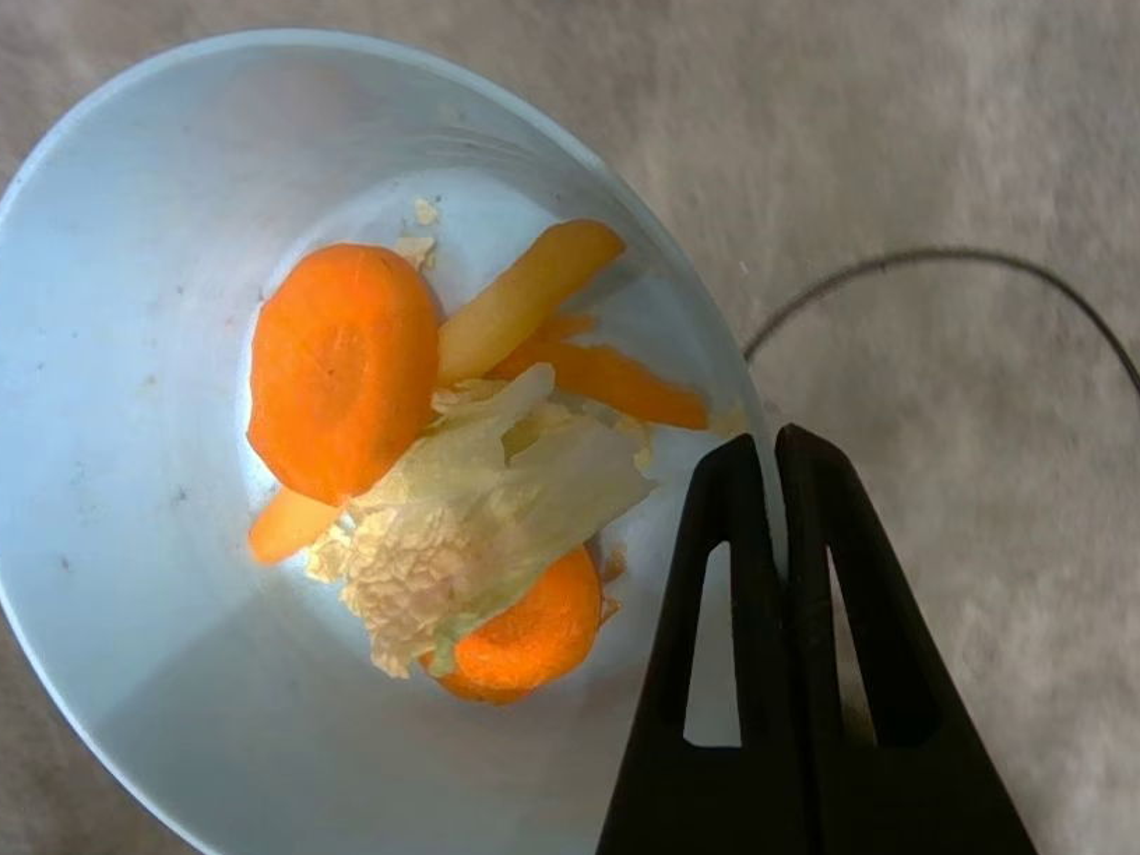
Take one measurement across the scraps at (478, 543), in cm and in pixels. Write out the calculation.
Real span ≈ 6.6 cm
Endpoints: (478, 292), (478, 700)
Span in pixels = 700 - 292 = 408 px
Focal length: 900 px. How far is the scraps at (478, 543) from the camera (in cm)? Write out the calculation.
Distance = focal length · real span / span in pixels = 900 · 6.6 / 408 = 14.6 cm
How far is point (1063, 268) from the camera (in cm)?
65.4
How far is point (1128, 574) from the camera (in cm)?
77.8
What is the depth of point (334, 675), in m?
0.159
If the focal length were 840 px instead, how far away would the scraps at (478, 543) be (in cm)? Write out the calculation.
Distance = focal length · real span / span in pixels = 840 · 6.6 / 408 = 13.6 cm
